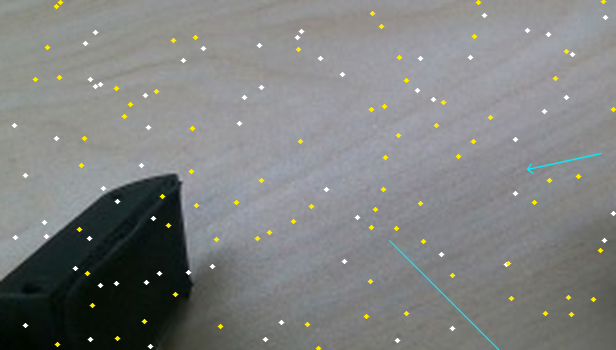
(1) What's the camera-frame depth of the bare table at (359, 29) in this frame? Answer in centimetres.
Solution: 13.0
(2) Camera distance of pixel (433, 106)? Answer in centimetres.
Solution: 11.8
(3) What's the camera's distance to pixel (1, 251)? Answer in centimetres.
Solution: 11.1
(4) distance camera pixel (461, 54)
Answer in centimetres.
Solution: 12.4
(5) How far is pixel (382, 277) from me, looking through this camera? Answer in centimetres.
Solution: 10.1
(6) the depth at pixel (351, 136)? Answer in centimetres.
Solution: 11.6
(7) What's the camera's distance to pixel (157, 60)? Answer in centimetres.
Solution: 13.1
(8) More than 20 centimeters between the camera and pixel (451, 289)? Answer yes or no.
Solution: No
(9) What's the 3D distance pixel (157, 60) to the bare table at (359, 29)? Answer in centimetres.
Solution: 4.7
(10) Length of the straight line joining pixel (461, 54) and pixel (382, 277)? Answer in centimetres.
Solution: 5.6
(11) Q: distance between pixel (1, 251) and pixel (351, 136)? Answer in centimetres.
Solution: 7.1
